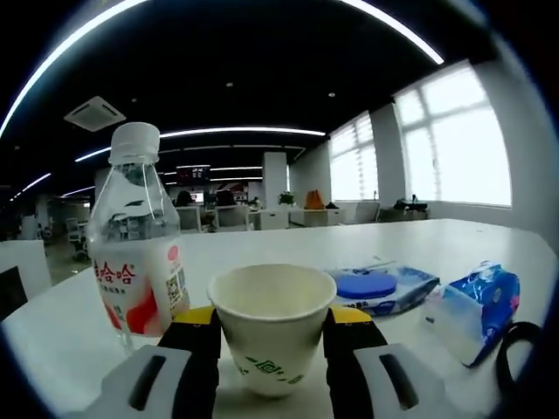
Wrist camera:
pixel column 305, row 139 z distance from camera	4.43 m
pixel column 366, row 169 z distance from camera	3.09 m
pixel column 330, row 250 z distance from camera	0.49 m
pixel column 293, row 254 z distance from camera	0.46 m
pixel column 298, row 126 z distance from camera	3.82 m
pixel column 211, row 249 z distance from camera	0.52 m
